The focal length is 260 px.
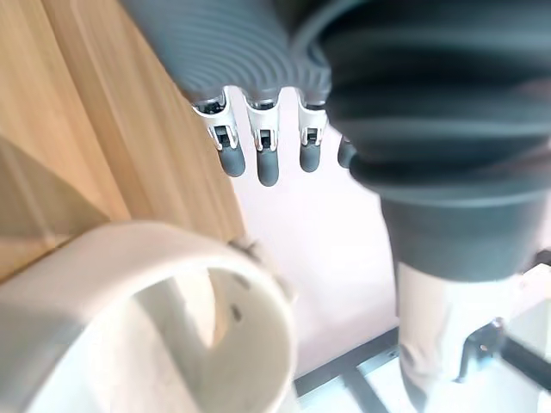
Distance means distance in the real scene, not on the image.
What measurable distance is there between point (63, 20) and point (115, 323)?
0.462 feet

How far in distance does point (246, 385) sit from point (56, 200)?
107mm

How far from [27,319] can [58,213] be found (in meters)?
0.061

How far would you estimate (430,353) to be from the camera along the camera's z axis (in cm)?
8.0

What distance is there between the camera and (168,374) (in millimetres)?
119

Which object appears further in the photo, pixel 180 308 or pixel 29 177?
pixel 180 308

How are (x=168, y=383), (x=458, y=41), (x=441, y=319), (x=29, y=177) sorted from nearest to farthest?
(x=458, y=41), (x=441, y=319), (x=29, y=177), (x=168, y=383)

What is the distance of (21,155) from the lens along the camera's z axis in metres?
0.092

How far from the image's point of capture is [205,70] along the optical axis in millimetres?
72

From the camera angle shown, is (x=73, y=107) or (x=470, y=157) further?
(x=73, y=107)

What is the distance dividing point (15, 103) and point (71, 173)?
3.2 centimetres

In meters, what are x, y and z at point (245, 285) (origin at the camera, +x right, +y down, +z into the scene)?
(-0.013, 0.026, 0.094)

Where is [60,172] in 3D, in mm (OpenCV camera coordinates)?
(-95, -18, 111)

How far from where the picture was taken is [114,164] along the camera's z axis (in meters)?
0.140

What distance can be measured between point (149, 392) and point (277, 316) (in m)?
0.071

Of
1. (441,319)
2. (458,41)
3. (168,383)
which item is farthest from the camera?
(168,383)

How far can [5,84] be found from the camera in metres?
0.094

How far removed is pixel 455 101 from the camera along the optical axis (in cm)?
4.7

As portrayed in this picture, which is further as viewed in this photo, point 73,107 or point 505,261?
point 73,107

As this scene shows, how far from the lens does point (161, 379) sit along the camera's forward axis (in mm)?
116

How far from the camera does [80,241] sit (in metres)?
0.090

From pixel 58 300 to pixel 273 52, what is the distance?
7.9cm

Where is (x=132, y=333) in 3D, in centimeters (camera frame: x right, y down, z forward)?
(-6.3, 5.0, 10.8)
